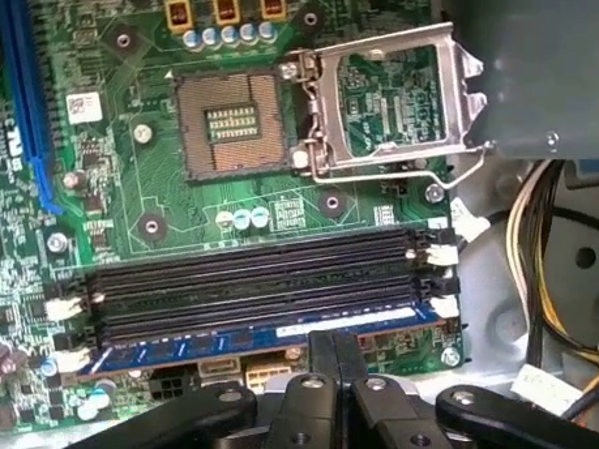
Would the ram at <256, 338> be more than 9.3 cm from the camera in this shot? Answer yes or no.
yes
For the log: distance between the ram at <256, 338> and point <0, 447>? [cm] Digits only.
13.3
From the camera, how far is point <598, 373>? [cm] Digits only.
20.7
